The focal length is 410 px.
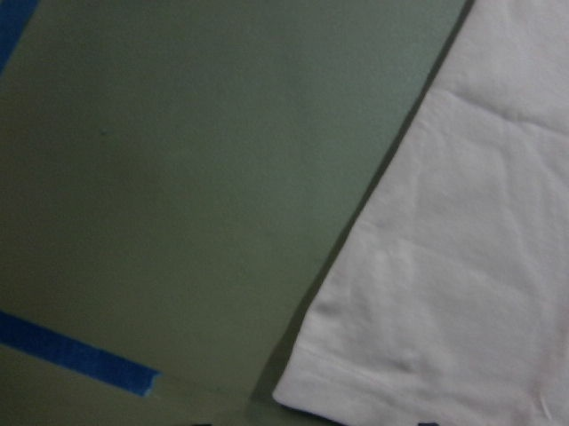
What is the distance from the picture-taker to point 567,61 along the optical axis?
182 mm

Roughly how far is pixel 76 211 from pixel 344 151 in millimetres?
108

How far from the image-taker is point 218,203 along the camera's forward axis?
0.165 meters

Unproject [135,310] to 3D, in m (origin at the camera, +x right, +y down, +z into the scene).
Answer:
(-0.057, 0.037, 0.159)

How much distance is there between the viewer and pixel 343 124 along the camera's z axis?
173mm

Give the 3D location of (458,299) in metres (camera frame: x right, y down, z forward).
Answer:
(0.074, 0.036, 0.176)

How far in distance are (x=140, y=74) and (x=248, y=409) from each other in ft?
0.458

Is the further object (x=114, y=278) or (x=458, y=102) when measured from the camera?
(x=458, y=102)

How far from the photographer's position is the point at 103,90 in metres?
0.159

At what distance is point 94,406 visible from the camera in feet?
0.513

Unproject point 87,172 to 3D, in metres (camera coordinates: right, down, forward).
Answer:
(-0.075, -0.016, 0.157)

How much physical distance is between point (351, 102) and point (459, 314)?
0.331 feet

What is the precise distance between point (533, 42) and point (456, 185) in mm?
75

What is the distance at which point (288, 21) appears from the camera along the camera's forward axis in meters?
0.172

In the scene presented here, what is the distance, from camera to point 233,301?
165 millimetres

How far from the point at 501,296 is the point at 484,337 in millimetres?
19

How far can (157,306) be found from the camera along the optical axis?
16.0 centimetres

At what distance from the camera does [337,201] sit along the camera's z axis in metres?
0.172

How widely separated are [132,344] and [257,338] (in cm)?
4.8
